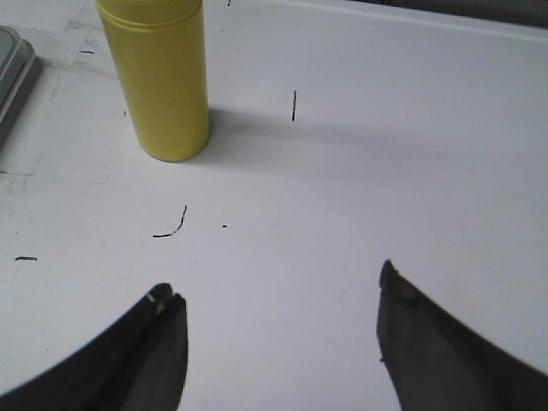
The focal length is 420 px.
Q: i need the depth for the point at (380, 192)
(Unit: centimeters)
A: ~37.3 cm.
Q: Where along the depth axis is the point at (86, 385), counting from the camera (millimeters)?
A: ~68 mm.
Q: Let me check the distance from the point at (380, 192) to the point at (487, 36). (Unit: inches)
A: ~10.3 in.
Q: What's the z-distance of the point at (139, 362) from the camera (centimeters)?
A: ~8.3 cm.
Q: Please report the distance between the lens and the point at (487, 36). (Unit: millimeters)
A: ~488 mm.
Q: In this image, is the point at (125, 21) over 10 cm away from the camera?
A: Yes.
